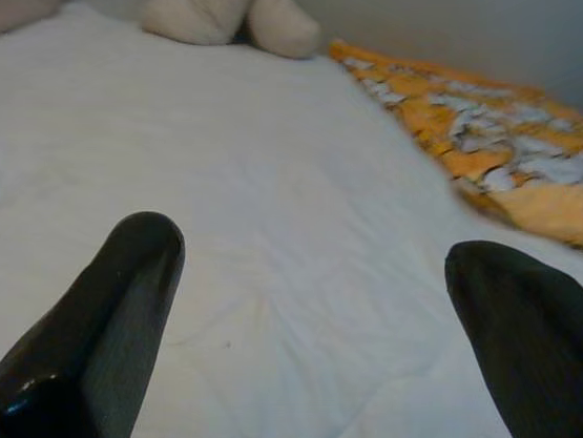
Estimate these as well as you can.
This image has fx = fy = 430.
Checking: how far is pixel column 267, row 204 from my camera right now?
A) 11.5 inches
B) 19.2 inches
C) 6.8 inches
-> B) 19.2 inches
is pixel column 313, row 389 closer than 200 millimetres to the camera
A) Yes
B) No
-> B) No
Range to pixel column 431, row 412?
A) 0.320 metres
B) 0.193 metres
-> A) 0.320 metres
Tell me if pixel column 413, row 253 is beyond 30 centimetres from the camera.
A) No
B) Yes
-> B) Yes
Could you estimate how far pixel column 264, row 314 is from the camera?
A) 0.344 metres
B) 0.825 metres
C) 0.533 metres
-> A) 0.344 metres
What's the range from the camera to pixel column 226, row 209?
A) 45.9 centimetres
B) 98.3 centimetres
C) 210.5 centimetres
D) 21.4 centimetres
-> A) 45.9 centimetres
